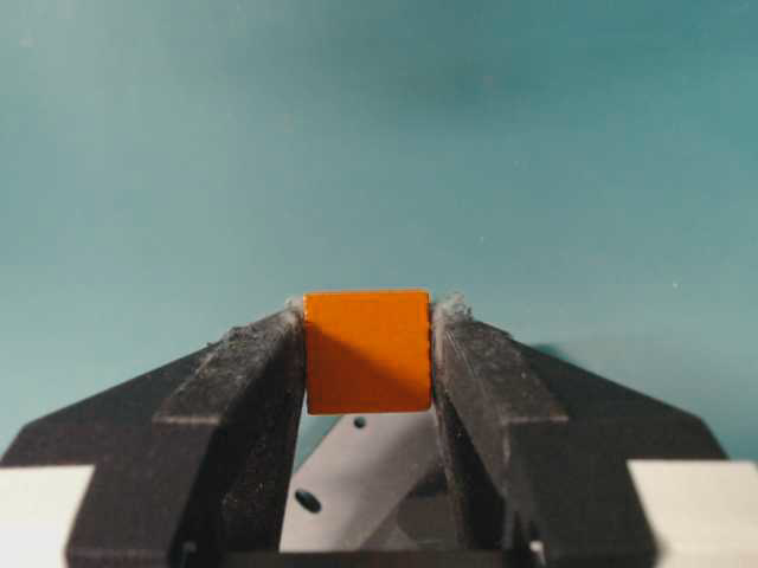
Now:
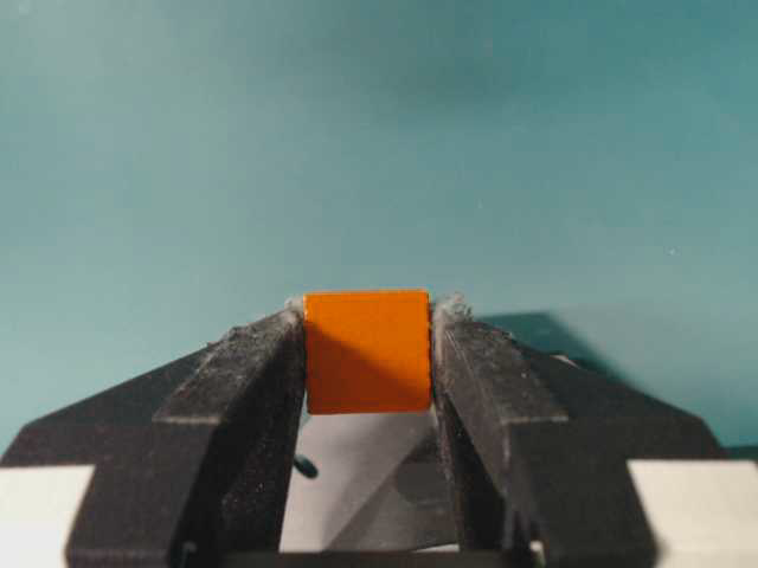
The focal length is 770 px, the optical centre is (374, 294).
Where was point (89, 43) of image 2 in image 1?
[86, 77]
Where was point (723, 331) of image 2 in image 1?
[724, 360]
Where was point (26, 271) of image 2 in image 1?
[26, 305]
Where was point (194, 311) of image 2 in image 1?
[195, 344]
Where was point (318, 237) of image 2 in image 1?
[317, 269]
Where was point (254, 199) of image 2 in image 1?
[253, 231]
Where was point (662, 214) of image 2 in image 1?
[662, 243]
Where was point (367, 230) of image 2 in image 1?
[367, 261]
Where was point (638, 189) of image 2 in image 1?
[638, 218]
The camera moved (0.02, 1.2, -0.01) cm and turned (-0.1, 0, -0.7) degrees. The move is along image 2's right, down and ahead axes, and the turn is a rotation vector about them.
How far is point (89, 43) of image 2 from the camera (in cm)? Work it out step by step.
Match in image 1: (86, 77)
Lens distortion: small
Corrected for the turn = (86, 77) rotated by (0.1, 0, 0.7) degrees = (89, 72)
Shift in y = 72 - 43 = 29 px
Pixels from centre = 72 - 294 = -222 px
Depth = (focal length · move down - pixels from centre · move ahead) / shift = (770 · 1.2 - (-222) · (-0.01)) / 29 = (924 - 2.22) / 29 = 921.78 / 29 = 31.8 cm
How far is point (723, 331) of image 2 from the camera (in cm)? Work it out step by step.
Match in image 1: (724, 360)
Lens distortion: small
Corrected for the turn = (724, 360) rotated by (0.1, 0, 0.7) degrees = (723, 363)
Shift in y = 363 - 331 = 32 px
Pixels from centre = 363 - 294 = 69 px
Depth = (focal length · move down - pixels from centre · move ahead) / shift = (770 · 1.2 - 69 · (-0.01)) / 32 = (924 - (-0.69)) / 32 = 924.69 / 32 = 28.9 cm
